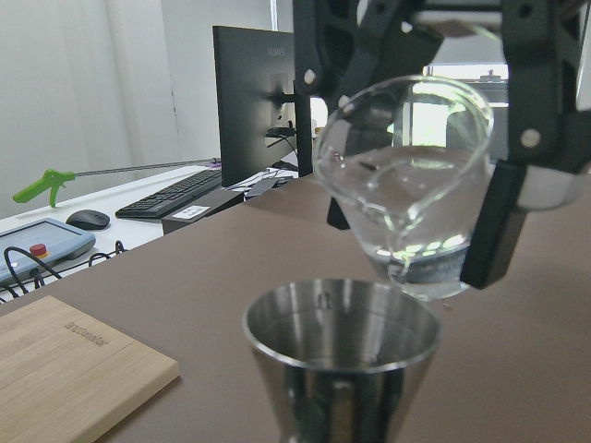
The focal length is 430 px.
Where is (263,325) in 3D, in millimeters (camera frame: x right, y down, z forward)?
(-18, 55, 234)

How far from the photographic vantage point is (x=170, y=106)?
89.37 inches

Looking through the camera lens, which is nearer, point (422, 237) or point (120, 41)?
point (422, 237)

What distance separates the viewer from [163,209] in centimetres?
112.7

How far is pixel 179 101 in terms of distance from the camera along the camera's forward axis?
228.1 centimetres

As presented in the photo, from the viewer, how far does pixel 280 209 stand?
2.861ft

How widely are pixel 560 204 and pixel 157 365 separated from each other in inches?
15.10

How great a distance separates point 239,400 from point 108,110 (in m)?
2.371

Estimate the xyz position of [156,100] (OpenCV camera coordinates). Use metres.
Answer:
(-0.748, -0.664, 2.303)

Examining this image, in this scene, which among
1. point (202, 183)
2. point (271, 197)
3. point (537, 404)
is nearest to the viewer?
point (537, 404)

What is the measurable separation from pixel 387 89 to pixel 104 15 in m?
2.585

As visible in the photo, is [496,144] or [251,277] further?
[251,277]

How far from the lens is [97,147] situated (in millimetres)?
2569

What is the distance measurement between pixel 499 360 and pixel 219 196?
2.629ft

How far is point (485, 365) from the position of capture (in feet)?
1.384

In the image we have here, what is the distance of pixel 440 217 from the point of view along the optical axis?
134mm

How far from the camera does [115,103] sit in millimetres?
2413

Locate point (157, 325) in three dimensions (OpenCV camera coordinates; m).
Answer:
(-0.162, 0.119, 0.503)

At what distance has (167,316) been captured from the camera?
519 mm

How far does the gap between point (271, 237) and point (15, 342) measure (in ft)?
1.292

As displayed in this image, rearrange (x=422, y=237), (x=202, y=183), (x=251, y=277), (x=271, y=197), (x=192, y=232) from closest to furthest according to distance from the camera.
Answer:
(x=422, y=237), (x=251, y=277), (x=192, y=232), (x=271, y=197), (x=202, y=183)

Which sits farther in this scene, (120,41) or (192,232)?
(120,41)

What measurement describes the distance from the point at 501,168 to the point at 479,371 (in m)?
0.348
